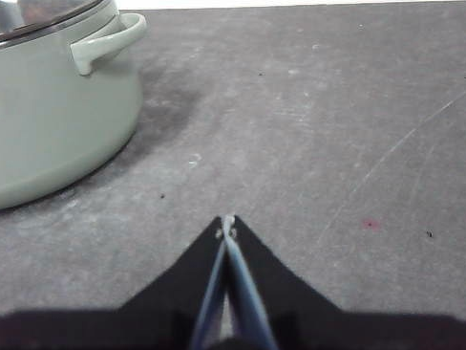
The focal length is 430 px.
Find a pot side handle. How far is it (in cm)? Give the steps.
Location: (101, 47)
Edge pixels: (75, 62), (144, 18)
Size in the image = √((144 - 75)² + (62 - 18)²) = 82 px
Real size ≈ 6.4 cm
Depth = focal length × real size / size in the image = 430 × 6.4 / 82 = 33.6 cm
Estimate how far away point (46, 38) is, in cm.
29.6
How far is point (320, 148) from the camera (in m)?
0.379
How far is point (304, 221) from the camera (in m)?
0.306
